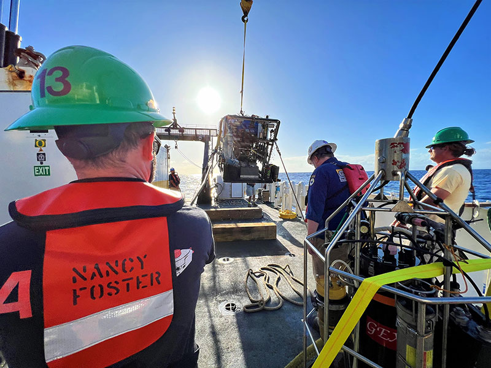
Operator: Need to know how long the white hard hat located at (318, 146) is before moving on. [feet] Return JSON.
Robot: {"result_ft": 0.9}
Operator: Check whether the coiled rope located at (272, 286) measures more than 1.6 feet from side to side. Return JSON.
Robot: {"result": true}
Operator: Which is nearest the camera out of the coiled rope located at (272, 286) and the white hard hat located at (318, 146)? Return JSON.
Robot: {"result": "white hard hat"}
